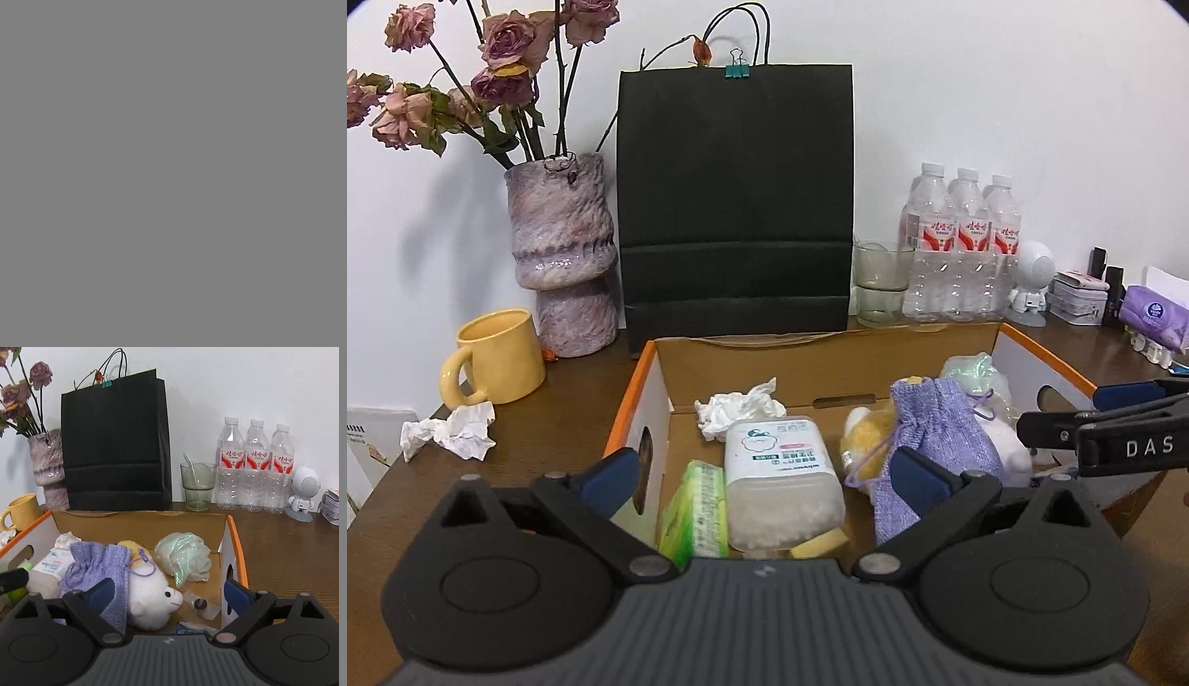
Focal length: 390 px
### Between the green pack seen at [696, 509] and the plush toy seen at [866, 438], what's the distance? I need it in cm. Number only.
10.7

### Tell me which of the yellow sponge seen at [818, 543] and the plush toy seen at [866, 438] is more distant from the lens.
plush toy

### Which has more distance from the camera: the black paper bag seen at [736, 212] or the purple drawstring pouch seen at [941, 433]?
black paper bag

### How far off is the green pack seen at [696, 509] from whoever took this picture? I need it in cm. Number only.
18.0

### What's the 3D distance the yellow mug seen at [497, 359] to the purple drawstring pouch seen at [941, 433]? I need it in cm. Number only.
39.3

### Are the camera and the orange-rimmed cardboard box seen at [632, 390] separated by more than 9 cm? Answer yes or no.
yes

